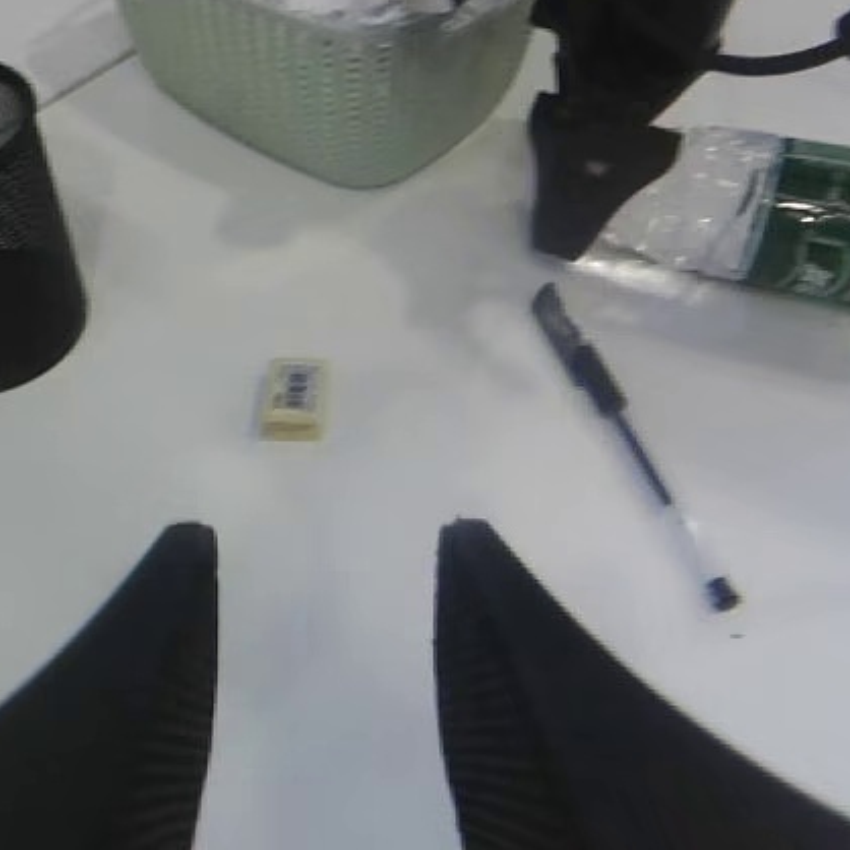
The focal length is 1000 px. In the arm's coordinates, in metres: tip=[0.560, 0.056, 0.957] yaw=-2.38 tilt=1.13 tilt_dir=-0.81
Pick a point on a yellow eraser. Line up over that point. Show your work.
Yellow eraser: pixel (293, 399)
Going straight down, the gripper lands: below the picture
Offset right in the picture ≈ -0.010 m
Offset up in the picture ≈ 0.182 m
Picture right, in the arm's axes = (cos(yaw), sin(yaw)) = (cos(-2.38), sin(-2.38)) = (-0.724, -0.690)
Picture up, in the arm's axes = (-sin(yaw), cos(yaw)) = (0.690, -0.724)
Move = offset right × picture right + offset up × picture up = -0.010 × (-0.724, -0.690) + 0.182 × (0.690, -0.724) = (0.133, -0.125) m
New position = tip + move = (0.560, 0.056) + (0.133, -0.125) = (0.693, -0.069) m
Length of the move = √(0.133² + (-0.125)²) = 0.183 m
Lined up already (within 0.02 m)? 0.183 ≥ 0.02, so no
